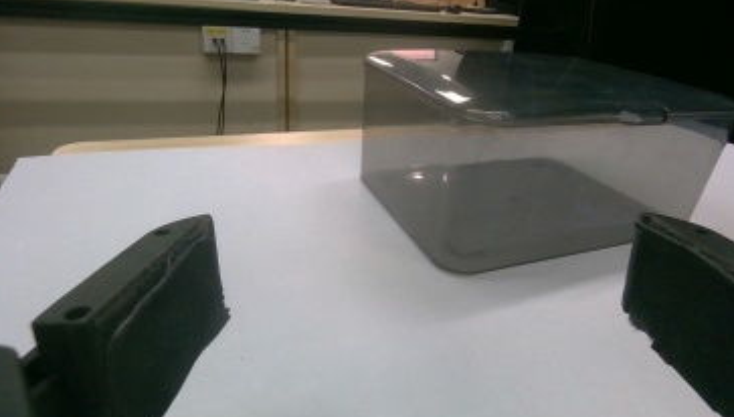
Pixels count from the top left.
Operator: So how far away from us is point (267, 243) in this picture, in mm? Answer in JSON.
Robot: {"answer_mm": 279}
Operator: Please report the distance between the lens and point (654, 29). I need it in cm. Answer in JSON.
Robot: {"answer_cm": 131.7}
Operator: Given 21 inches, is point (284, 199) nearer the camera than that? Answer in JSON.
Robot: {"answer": true}
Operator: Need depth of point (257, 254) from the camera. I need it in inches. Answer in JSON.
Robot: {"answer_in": 10.6}
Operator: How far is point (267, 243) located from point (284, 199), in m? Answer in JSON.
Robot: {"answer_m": 0.062}
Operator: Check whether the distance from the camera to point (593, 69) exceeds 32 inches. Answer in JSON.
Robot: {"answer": false}
